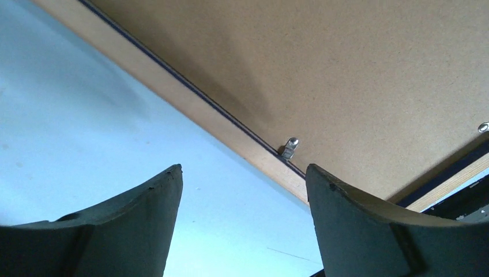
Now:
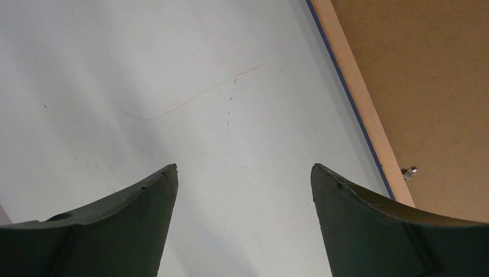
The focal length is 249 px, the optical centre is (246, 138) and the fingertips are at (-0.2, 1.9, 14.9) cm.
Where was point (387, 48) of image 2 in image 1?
out of view
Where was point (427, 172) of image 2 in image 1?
[312, 138]
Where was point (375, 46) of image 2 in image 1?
out of view
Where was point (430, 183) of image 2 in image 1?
[322, 149]
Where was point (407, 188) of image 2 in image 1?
[292, 171]
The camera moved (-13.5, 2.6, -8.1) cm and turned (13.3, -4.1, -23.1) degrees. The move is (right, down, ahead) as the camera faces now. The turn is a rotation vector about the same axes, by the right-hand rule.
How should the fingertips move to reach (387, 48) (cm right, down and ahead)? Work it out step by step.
Same point in image 1: out of view, so can't triangulate
Depth ≈ 22.6 cm
Right of the camera ≈ 13.0 cm
Down from the camera ≈ -8.3 cm
From the fingertips = (right, down, depth) − fingertips = (13.0, -8.3, 22.6) − (-0.2, 1.9, 14.9) = (13.2, -10.2, 7.7) cm
Would the fingertips close on that exact spot? no
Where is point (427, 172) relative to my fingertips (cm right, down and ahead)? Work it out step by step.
Same point in image 1: (312, 138)
Lens distortion: small
Corrected for the turn = (312, 138) rotated by (-13.3, 4.1, 23.1) degrees = (316, 228)
Shift in x = 316 − 427 = -111 px
Pixels from centre = 316 − 246 = 70 px
Depth = (focal length × move right − pixels from centre × move ahead) ÷ shift = (249 × (-13.5) − 70 × (-8.1)) ÷ (-111) = (-3361.5 − (-567)) ÷ (-111) = -2794.5 ÷ (-111) = 25.2 cm
Right of the camera ≈ 18.6 cm
Down from the camera ≈ 3.5 cm
From the fingertips = (right, down, depth) − fingertips = (18.6, 3.5, 25.2) − (-0.2, 1.9, 14.9) = (18.8, 1.6, 10.3) cm
Would the fingertips close on that exact spot? no
